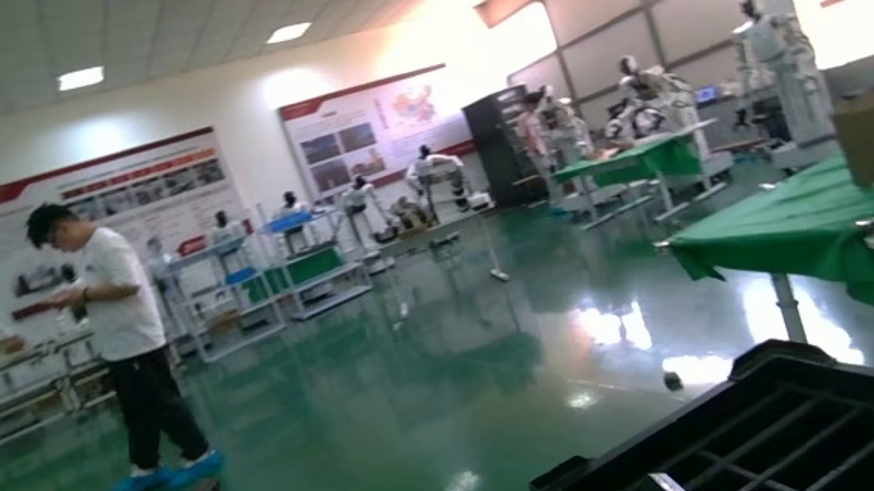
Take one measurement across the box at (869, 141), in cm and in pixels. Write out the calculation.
True size ≈ 25.6 cm
Edges: (869, 94), (869, 184)
Size in pixels = 184 − 94 = 90 px
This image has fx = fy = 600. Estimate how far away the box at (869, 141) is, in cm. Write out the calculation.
Distance from the camera = focal length × true size / size in pixels = 600 × 25.6 / 90 = 170.7 cm
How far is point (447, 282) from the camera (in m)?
5.900
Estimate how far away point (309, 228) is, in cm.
729.9
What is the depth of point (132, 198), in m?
7.156
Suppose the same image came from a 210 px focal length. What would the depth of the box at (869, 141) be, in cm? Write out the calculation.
Distance from the camera = focal length × true size / size in pixels = 210 × 25.6 / 90 = 59.7 cm
